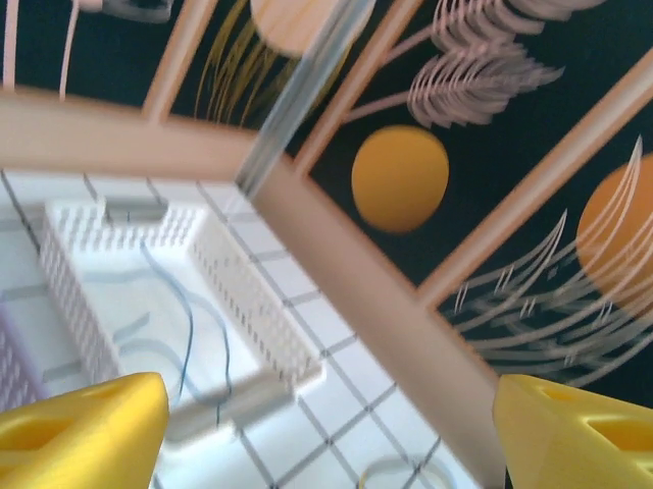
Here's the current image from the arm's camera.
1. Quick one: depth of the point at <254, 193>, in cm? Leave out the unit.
86.6
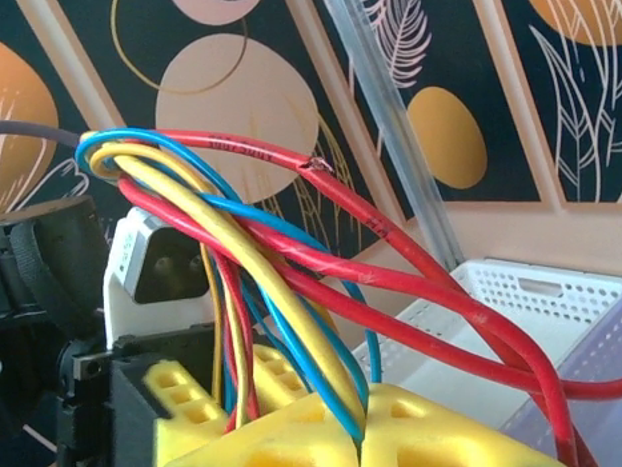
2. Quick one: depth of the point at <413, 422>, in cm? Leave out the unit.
7.6
